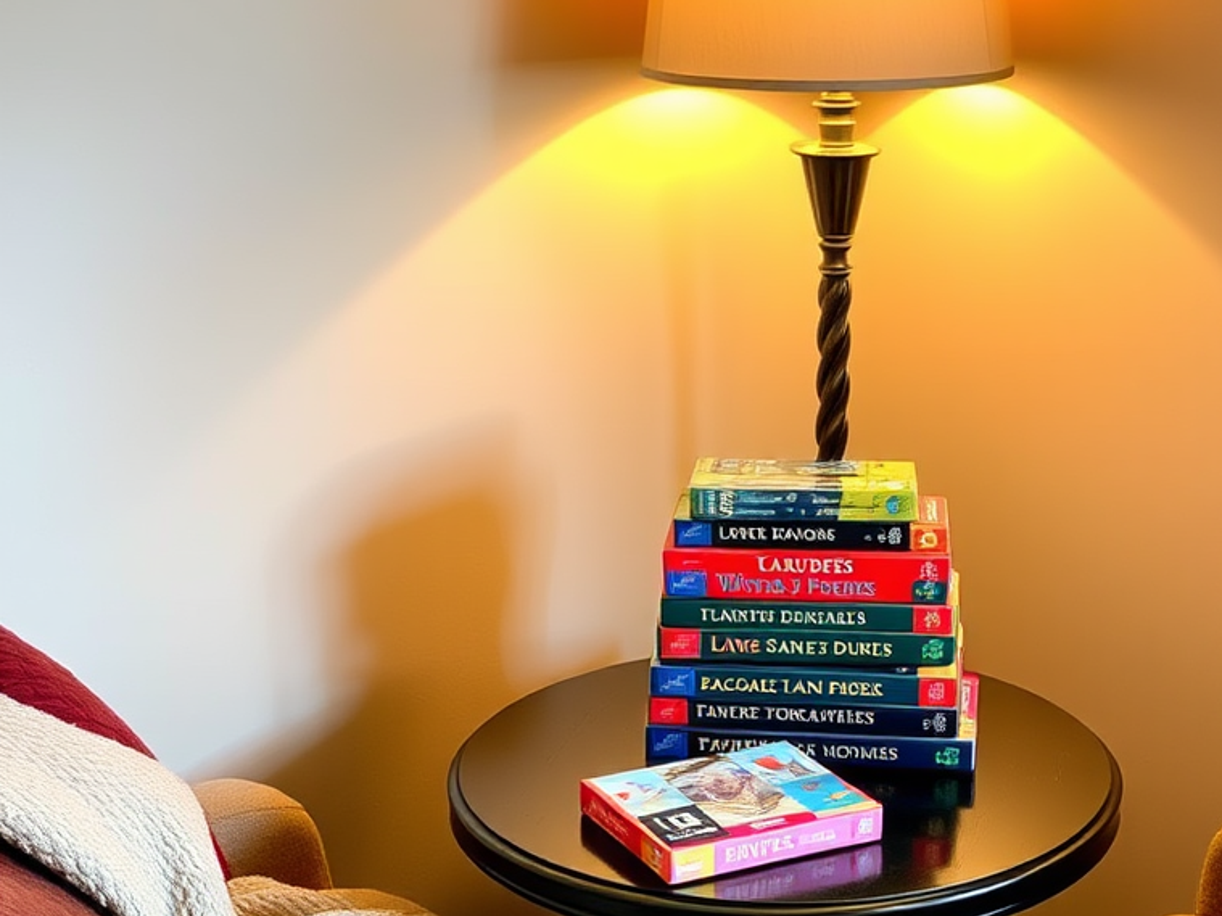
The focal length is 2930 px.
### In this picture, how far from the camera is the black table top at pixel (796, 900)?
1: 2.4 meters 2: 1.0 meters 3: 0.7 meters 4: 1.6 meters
1

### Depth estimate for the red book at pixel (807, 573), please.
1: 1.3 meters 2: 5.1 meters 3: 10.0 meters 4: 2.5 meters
4

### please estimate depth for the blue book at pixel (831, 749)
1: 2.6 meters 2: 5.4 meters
1

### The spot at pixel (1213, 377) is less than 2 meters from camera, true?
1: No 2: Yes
1

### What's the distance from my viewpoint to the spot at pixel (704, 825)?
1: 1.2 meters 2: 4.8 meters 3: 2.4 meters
3

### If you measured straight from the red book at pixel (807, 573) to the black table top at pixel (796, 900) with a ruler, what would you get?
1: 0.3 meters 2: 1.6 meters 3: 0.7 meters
1

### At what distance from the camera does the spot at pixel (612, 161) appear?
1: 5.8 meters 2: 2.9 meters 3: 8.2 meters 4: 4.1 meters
2

